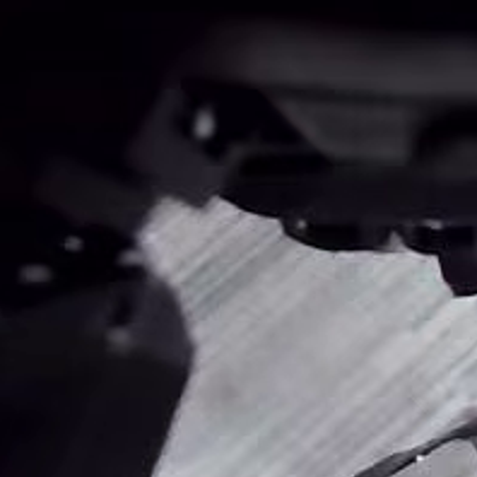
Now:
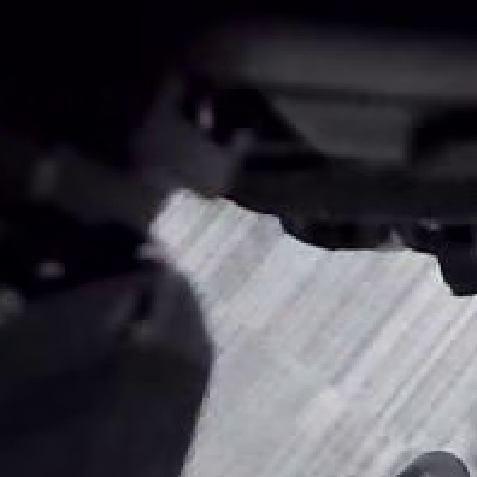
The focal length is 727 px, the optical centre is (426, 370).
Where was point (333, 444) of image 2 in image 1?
[401, 389]
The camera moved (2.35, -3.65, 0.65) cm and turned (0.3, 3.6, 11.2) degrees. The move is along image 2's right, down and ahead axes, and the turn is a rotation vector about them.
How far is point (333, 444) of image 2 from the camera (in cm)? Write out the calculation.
Same point in image 1: (401, 389)
Lens distortion: small
With the camera's turn undone = (401, 389) rotated by (-0.3, -3.6, -11.2) degrees = (360, 402)
Shift in y = 402 - 444 = -42 px
Pixels from centre = 402 - 370 = 32 px
Depth = (focal length * move down - pixels from centre * move ahead) / shift = (727 * (-3.65) - 32 * 0.65) / (-42) = (-2653.55 - 20.8) / (-42) = -2674.35 / (-42) = 63.7 cm
